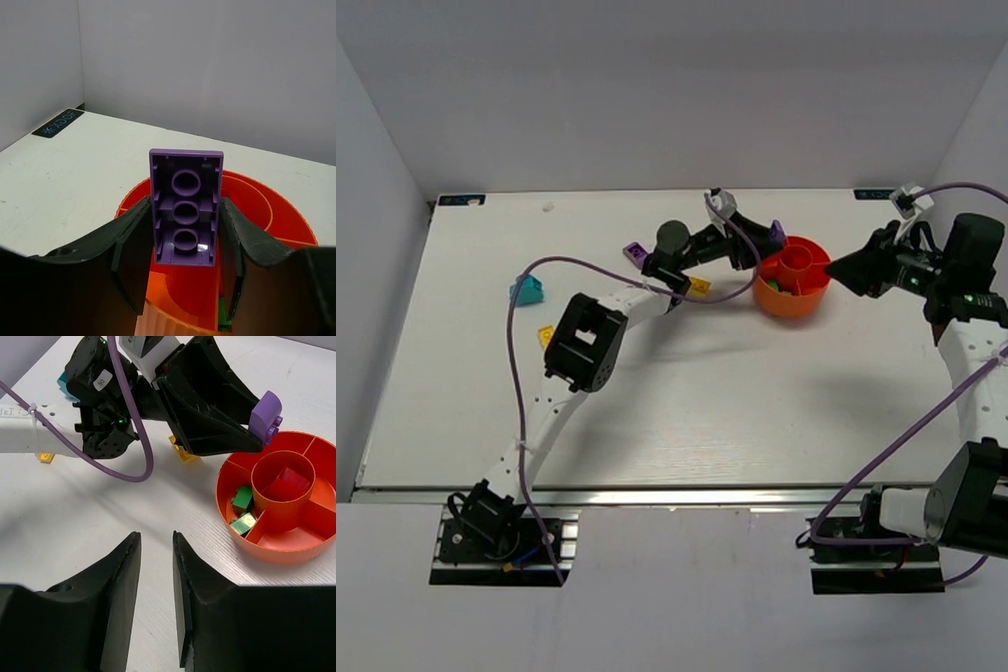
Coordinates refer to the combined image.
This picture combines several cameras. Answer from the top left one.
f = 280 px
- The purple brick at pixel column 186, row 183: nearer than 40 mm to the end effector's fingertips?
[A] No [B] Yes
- B
